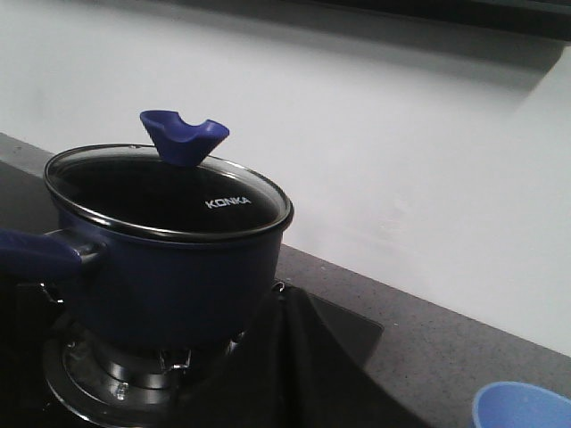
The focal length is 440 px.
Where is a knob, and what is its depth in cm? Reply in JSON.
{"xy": [184, 135], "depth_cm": 30.0}
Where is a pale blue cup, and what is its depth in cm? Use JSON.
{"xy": [523, 405], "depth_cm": 24.9}
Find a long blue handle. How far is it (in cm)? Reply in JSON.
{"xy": [40, 254], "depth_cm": 22.8}
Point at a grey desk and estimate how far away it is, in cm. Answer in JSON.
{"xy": [446, 347], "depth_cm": 45.6}
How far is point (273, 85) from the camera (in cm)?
57.0
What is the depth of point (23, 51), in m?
0.743
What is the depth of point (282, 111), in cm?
57.3
